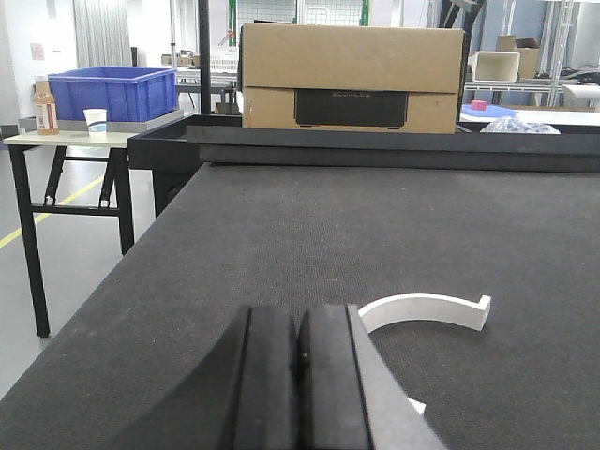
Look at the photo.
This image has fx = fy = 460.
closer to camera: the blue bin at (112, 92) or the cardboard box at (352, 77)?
cardboard box

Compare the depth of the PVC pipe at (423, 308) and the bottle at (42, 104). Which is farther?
bottle

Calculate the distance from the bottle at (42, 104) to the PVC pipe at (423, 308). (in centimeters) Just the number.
139

